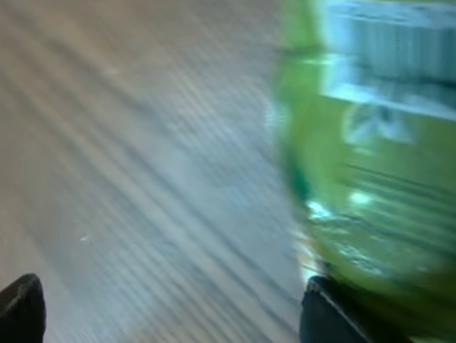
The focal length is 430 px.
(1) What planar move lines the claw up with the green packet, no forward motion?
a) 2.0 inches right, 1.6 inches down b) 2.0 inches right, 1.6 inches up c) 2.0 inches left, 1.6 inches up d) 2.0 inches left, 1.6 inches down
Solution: b
